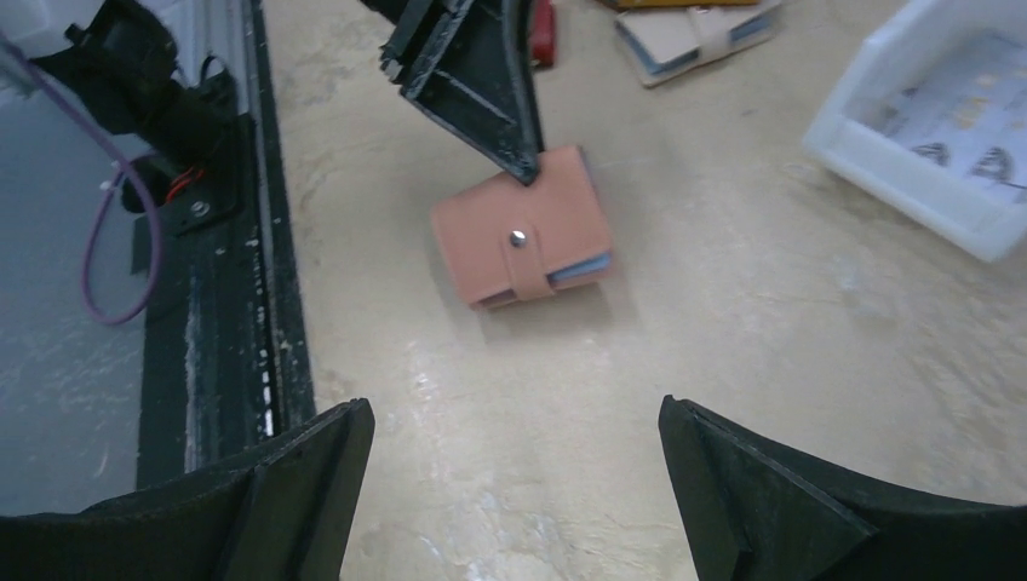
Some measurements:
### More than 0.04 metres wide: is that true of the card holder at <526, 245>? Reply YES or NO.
YES.

